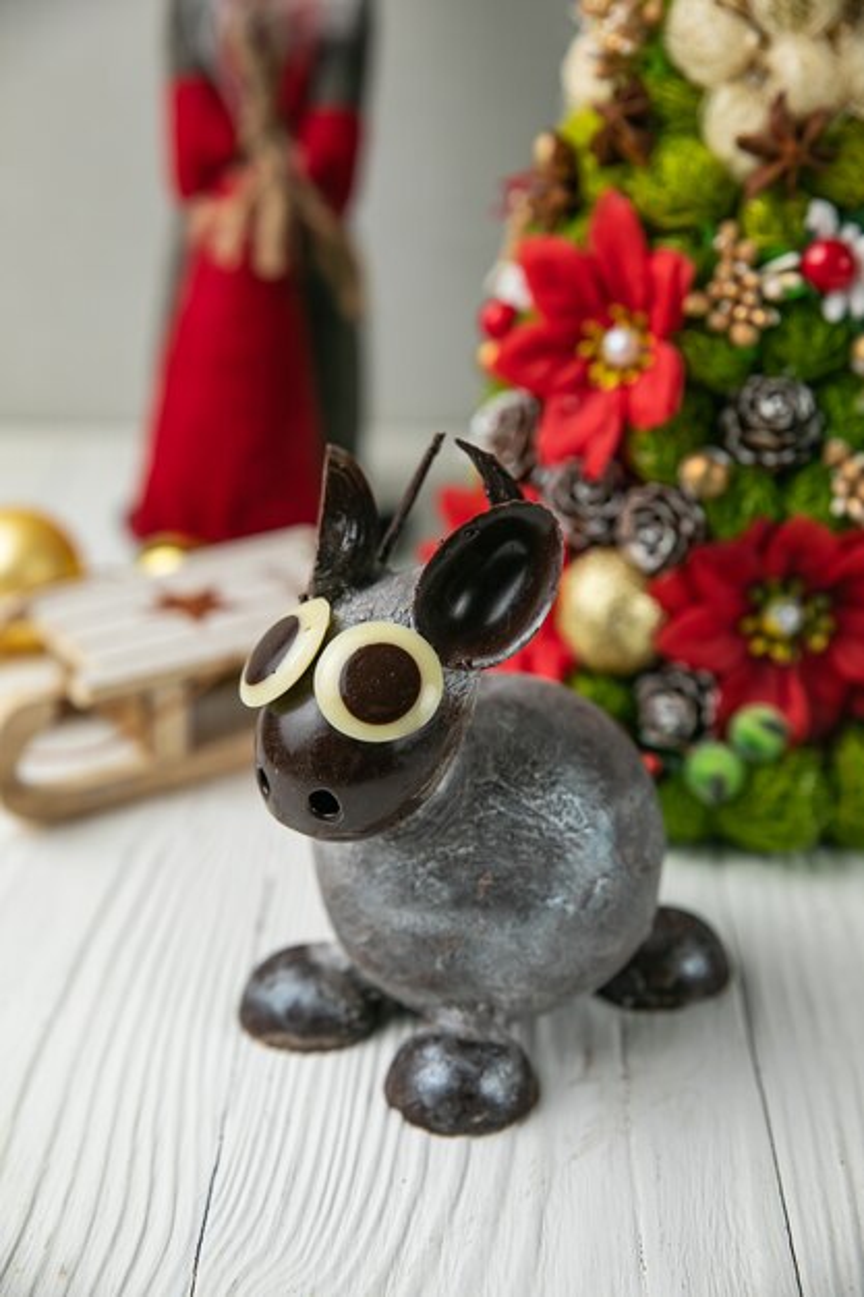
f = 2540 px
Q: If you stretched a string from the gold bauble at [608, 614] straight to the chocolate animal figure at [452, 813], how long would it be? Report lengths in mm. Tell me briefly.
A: 113 millimeters or so.
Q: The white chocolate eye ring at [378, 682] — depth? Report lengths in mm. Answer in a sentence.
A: It's 496 millimeters away.
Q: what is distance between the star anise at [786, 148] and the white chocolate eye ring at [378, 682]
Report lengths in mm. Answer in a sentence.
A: I get 179 millimeters.
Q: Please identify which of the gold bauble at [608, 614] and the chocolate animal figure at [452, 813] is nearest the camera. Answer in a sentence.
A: The chocolate animal figure is closest.
